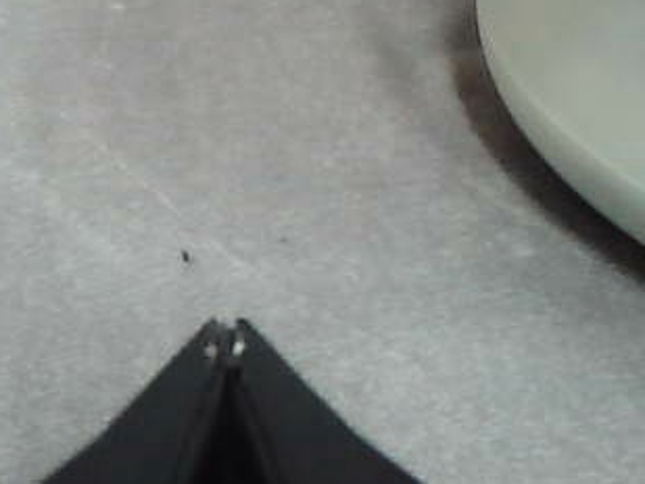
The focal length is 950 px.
[request] How far away does the surface at (374, 347) sit from the point where this was shot? (in mm) A rough figure will do.
[reply] 248 mm
[request] Which would the camera see as farther away: the surface at (522, 17) or the surface at (316, 420)?
[reply] The surface at (522, 17)
[request] whats closer to the camera the surface at (639, 320) or the surface at (312, 9)
[reply] The surface at (639, 320)
[request] Please determine how far apart the surface at (316, 420) and the surface at (639, 320) are. (in mm) A rough figure will do.
[reply] 182 mm
[request] Camera-to-surface at (502, 466) range? (in mm) A rough figure will do.
[reply] 227 mm
